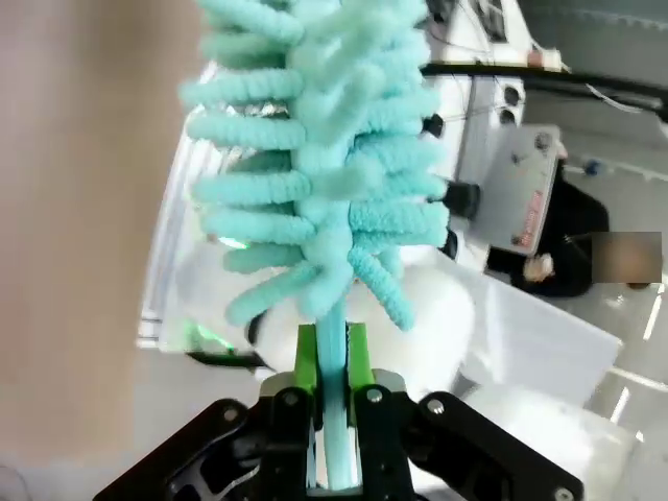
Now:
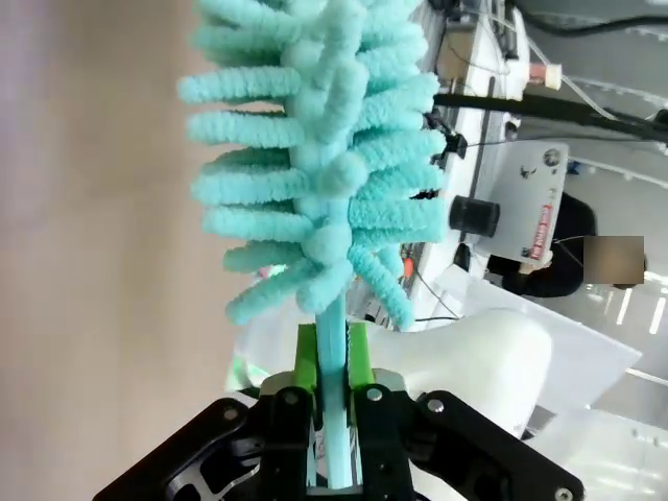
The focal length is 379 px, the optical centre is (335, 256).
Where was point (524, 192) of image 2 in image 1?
[514, 178]
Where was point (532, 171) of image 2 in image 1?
[523, 156]
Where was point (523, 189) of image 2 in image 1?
[513, 175]
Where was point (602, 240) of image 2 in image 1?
[614, 238]
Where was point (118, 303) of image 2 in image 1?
[36, 225]
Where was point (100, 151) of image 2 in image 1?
[29, 106]
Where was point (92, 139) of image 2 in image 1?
[23, 97]
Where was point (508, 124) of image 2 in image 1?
[504, 112]
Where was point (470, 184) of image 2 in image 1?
[452, 166]
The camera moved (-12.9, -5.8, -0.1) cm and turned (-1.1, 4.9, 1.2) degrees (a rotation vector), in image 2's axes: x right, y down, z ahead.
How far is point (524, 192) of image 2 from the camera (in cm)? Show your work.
In image 1: (514, 178)
Lens distortion: too large to triangulate
Depth ≈ 94.1 cm
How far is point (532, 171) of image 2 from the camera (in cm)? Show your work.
In image 1: (523, 156)
Lens distortion: too large to triangulate
Depth ≈ 93.0 cm
